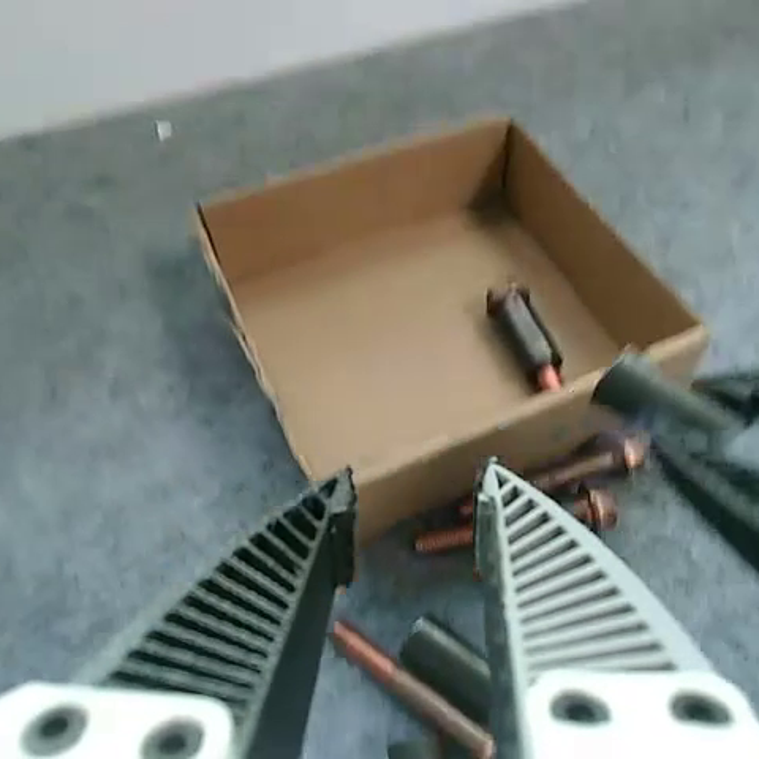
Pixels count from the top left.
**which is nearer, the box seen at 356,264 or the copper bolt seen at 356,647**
the copper bolt

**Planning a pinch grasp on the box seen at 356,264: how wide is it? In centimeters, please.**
16.3 cm

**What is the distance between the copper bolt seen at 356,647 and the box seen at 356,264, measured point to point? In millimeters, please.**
183 mm

